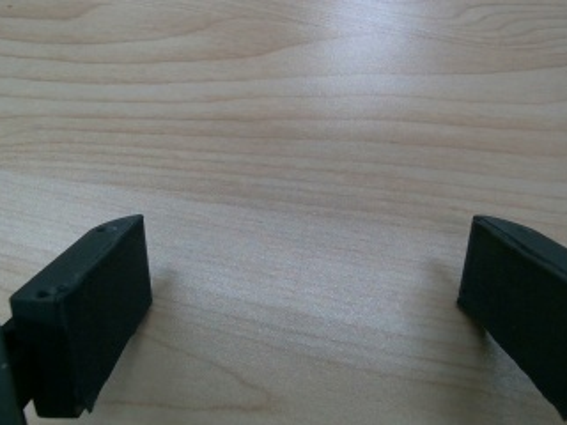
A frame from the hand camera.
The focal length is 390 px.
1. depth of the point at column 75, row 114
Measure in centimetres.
About 13.3 cm.
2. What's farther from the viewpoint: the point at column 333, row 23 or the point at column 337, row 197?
The point at column 333, row 23.
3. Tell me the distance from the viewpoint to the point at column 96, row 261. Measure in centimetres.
About 6.8 cm.
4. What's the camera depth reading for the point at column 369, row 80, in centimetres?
About 14.3 cm.
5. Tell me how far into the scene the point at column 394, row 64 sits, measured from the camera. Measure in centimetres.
About 14.7 cm.
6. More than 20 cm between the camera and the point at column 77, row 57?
Nope.
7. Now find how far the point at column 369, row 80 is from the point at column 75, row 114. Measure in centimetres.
About 10.6 cm.
